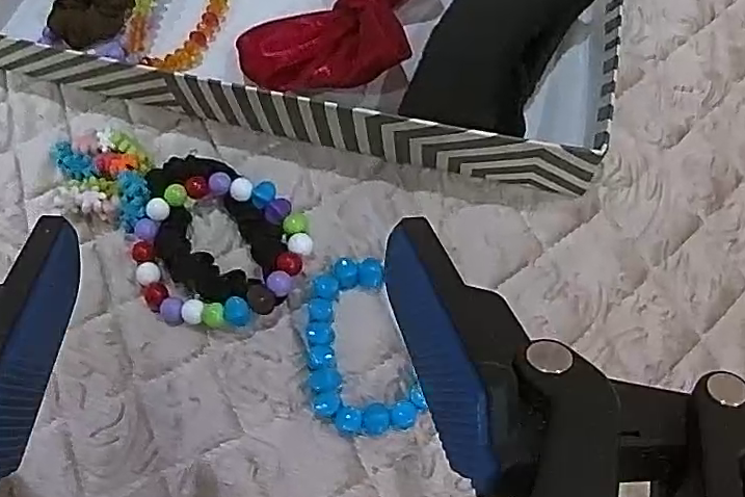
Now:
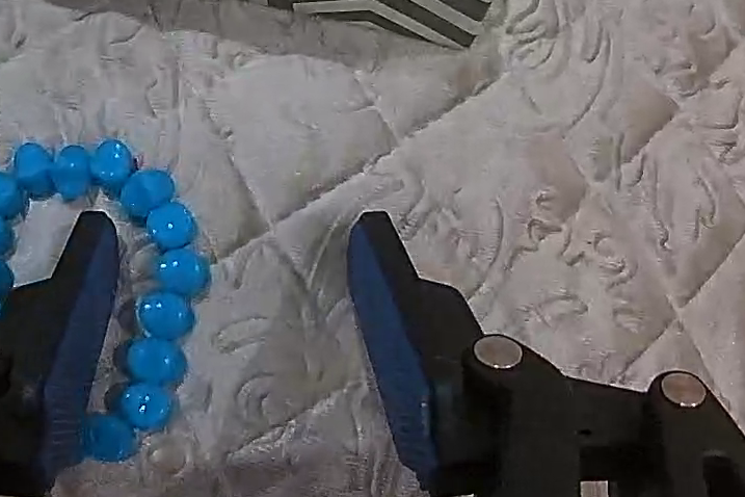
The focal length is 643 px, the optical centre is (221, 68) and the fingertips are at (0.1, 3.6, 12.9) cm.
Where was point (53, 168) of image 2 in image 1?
[360, 272]
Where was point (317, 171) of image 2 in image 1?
[504, 268]
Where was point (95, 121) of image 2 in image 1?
[375, 244]
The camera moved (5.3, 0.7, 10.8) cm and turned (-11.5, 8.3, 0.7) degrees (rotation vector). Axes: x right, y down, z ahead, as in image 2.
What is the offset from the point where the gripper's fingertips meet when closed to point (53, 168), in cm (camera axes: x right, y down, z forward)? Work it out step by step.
In image 1: (360, 272)
Lens distortion: too large to triangulate
Depth ≈ 13.1 cm
Right of the camera = (x - centre x) * depth / focal length = (53 - 221) * 13.1 / 643 = -3.4 cm
Down from the camera = (y - centre y) * depth / focal length = (168 - 68) * 13.1 / 643 = 2.0 cm
From the fingertips = (right, down, depth) - fingertips = (-3.4, 2.0, 13.1) - (0.1, 3.6, 12.9) = (-3.5, -1.6, 0.2) cm
Between the fingers? maybe
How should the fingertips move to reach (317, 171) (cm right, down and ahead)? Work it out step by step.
In image 1: (504, 268)
Lens distortion: too large to triangulate
Depth ≈ 13.2 cm
Right of the camera = (x - centre x) * depth / focal length = (317 - 221) * 13.2 / 643 = 2.0 cm
Down from the camera = (y - centre y) * depth / focal length = (171 - 68) * 13.2 / 643 = 2.1 cm
From the fingertips = (right, down, depth) - fingertips = (2.0, 2.1, 13.2) - (0.1, 3.6, 12.9) = (1.9, -1.5, 0.3) cm
Between the fingers? maybe
